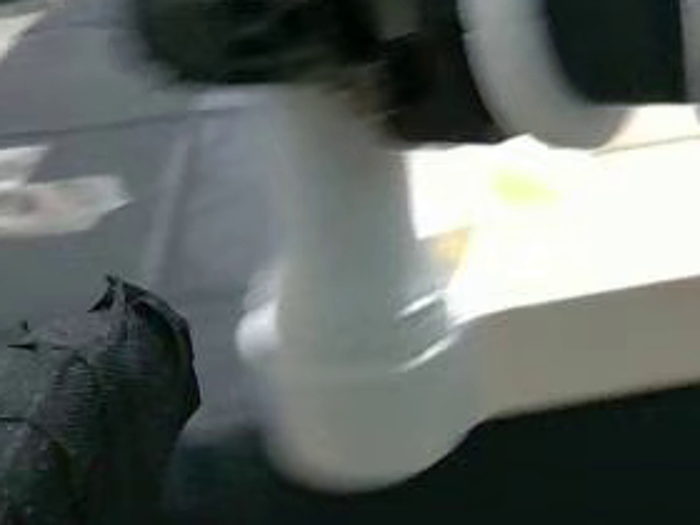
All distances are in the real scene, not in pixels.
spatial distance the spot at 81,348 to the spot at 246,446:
208 millimeters
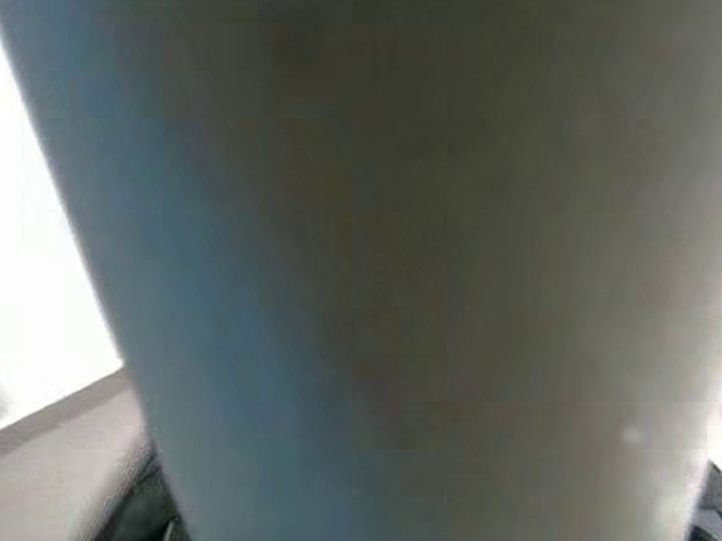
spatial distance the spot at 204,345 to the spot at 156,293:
6 millimeters
